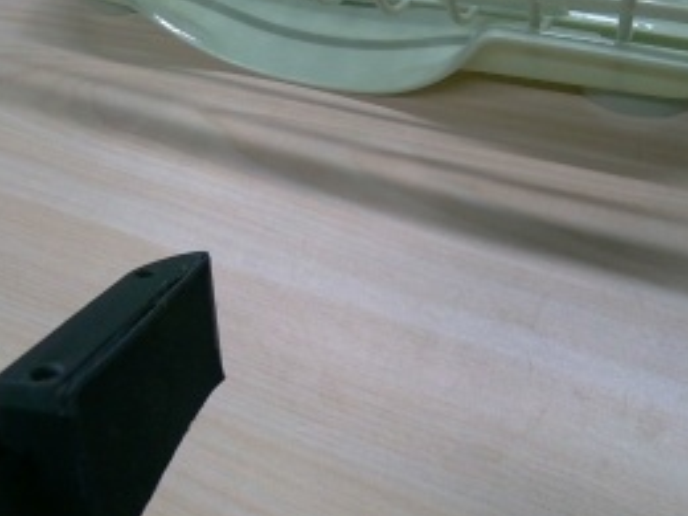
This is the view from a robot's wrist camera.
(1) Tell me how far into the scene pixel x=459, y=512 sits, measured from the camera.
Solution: around 18.0 centimeters
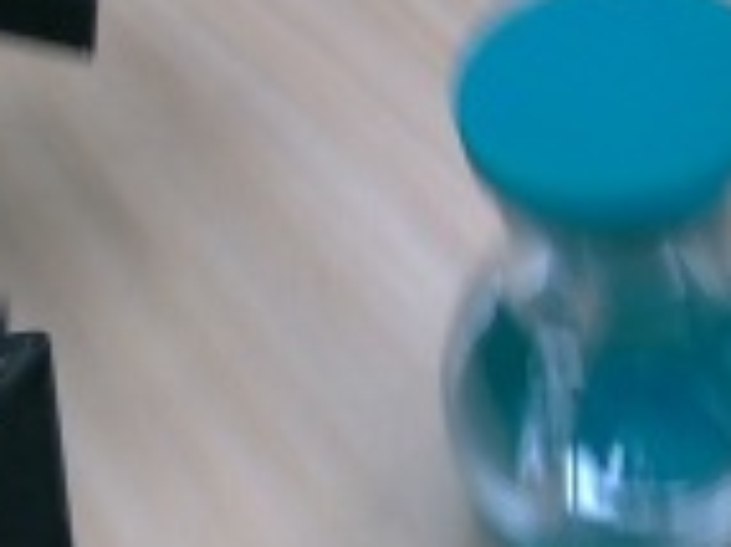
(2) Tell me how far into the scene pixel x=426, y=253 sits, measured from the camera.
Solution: around 28.0 centimeters
